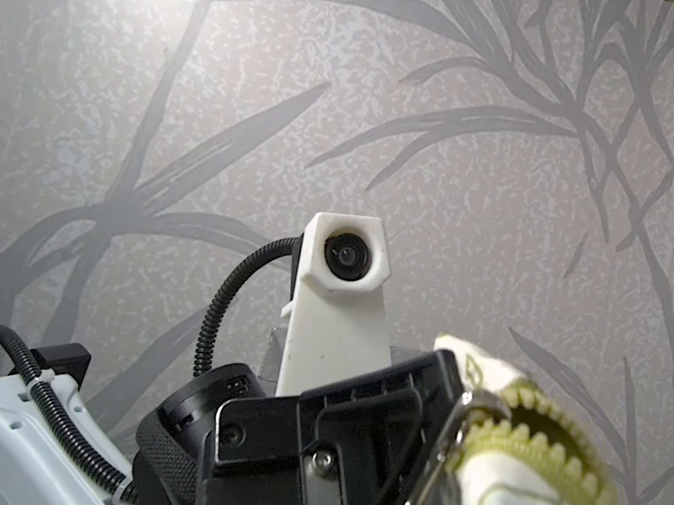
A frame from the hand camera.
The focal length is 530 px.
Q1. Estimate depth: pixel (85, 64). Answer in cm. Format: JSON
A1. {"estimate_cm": 68.7}

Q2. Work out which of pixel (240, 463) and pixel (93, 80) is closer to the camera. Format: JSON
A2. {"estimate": "pixel (240, 463)"}

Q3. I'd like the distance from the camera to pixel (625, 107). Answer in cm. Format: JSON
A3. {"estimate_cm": 69.7}

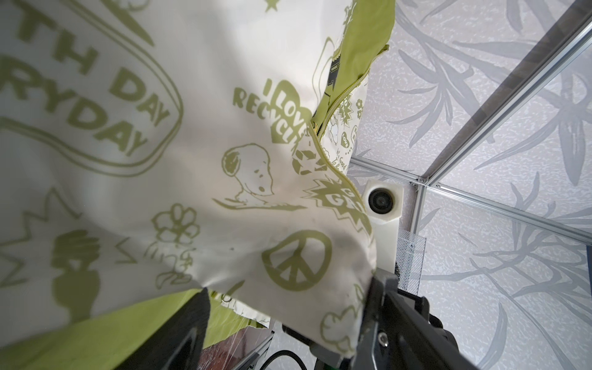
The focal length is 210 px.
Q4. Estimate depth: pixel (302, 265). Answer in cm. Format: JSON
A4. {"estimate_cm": 8.8}

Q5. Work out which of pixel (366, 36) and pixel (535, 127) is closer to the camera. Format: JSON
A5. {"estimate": "pixel (366, 36)"}

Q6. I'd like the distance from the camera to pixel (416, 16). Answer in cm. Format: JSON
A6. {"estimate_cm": 47.4}

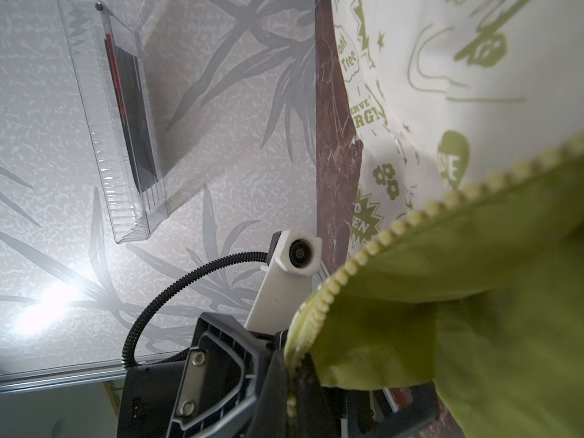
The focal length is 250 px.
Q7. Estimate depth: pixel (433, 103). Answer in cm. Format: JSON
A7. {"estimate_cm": 11.1}

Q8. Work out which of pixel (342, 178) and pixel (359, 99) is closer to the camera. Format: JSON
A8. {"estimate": "pixel (359, 99)"}

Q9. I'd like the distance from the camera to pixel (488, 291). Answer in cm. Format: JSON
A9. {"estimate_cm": 13.1}

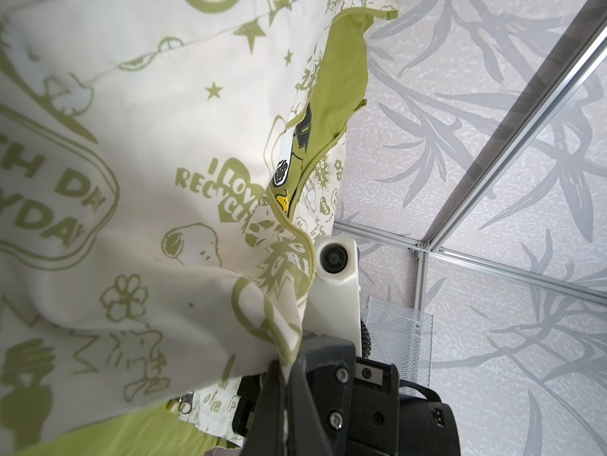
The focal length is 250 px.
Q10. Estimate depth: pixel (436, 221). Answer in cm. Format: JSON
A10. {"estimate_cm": 86.9}

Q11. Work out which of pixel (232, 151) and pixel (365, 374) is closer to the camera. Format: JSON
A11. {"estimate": "pixel (232, 151)"}

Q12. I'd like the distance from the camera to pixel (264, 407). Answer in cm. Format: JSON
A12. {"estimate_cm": 6.9}

